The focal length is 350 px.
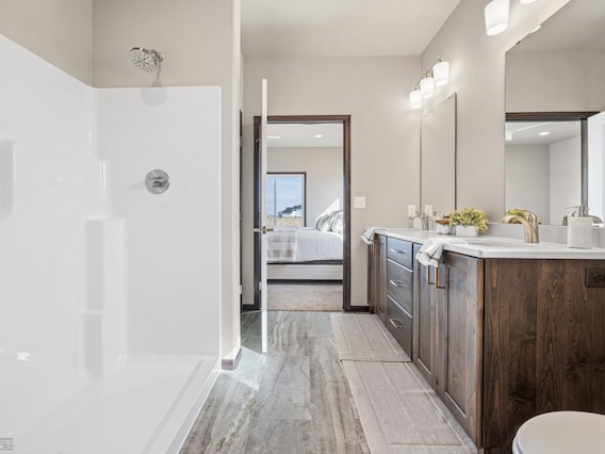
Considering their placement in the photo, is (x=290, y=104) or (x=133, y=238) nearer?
(x=133, y=238)

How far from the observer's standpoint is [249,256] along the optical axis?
3565 mm

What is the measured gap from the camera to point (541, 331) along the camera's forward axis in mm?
1374

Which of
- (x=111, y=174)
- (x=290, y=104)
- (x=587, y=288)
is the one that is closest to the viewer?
(x=587, y=288)

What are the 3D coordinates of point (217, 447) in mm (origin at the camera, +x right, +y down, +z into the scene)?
(-349, 903, 1428)

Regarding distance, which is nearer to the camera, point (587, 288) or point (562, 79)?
point (587, 288)

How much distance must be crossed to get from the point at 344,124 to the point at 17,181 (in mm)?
2840

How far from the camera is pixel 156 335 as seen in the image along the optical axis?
6.68ft

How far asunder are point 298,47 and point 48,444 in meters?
3.41

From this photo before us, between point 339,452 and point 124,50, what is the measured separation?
2.45 meters

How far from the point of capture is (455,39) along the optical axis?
283 centimetres

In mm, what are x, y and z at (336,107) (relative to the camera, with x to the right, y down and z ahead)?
(335, -1213, 3557)

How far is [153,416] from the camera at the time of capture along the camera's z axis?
144 cm

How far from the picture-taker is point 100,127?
1.99m

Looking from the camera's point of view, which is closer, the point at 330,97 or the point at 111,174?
the point at 111,174

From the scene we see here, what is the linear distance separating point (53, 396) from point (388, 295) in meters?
2.27

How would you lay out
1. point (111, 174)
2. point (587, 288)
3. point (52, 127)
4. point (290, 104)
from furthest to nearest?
1. point (290, 104)
2. point (111, 174)
3. point (52, 127)
4. point (587, 288)

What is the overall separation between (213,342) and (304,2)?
8.40 ft

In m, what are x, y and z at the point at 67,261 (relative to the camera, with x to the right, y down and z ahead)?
(-1.16, 0.17, 1.69)

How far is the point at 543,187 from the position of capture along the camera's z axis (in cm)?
190

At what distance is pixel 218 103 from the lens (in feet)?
6.66

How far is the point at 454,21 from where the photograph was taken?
285cm

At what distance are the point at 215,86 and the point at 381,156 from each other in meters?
2.02
